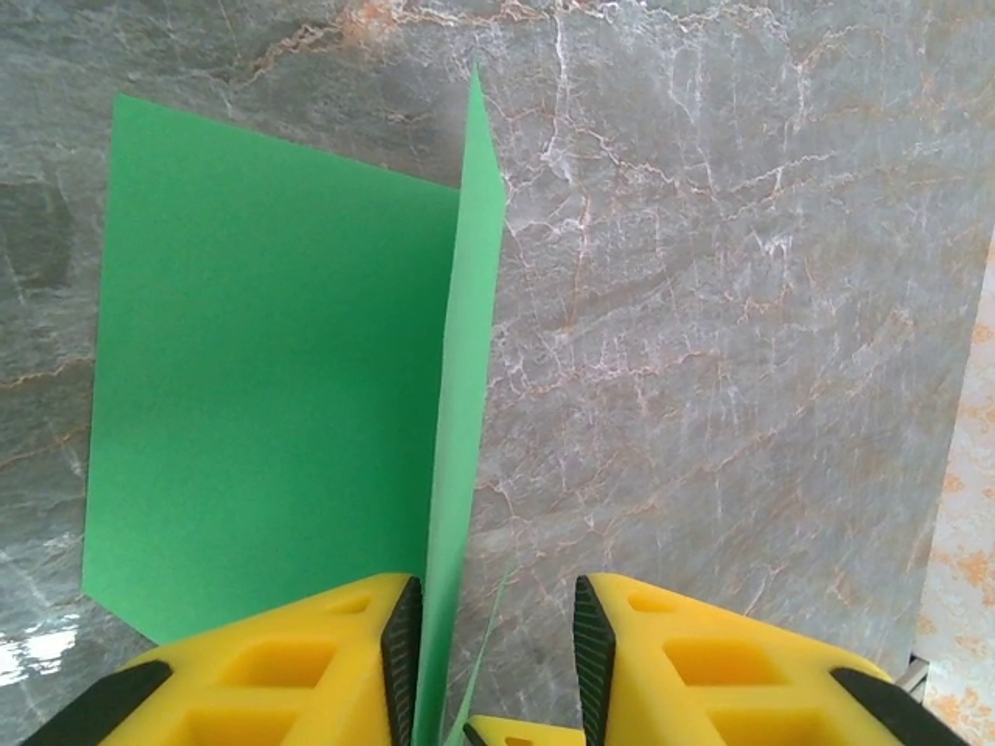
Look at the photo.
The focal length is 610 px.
how much left or right till im lined up with the green sheet at (299, 294)
Answer in a sentence. -> It comes to 4.4 centimeters to the left.
Estimate the vertical offset, in the tool frame, from the end-effector axis to the green sheet at (299, 294). Answer in a sentence. -> Offset is 2.9 centimeters up.
How far back from the lens is the green sheet at (299, 294)? Answer in a sentence. -> The green sheet at (299, 294) sits about 13.5 centimeters away.
